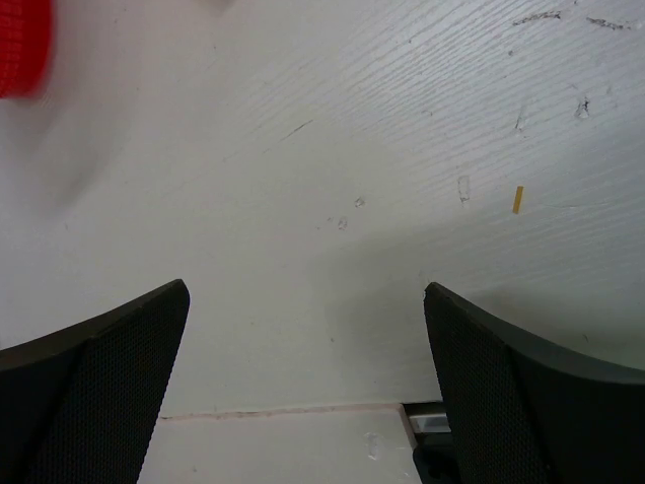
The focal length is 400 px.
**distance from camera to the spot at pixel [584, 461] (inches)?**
Looks like 2.5 inches.

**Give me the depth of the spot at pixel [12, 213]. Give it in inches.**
17.6 inches, roughly.

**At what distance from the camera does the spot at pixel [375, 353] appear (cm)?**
The depth is 20.7 centimeters.

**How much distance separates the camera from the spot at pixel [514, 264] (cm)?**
Roughly 16.1 centimeters.

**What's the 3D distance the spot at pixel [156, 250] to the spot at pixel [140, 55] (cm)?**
roughly 13.6 centimeters

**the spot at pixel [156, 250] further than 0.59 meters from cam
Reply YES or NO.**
NO.

